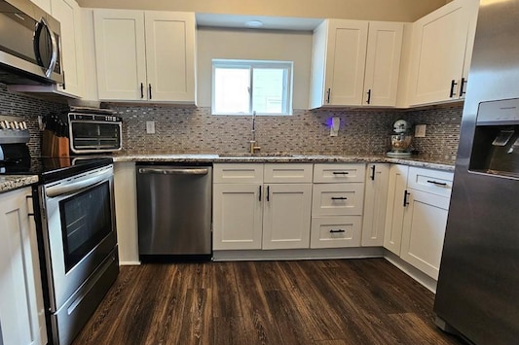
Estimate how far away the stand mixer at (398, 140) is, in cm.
258.2
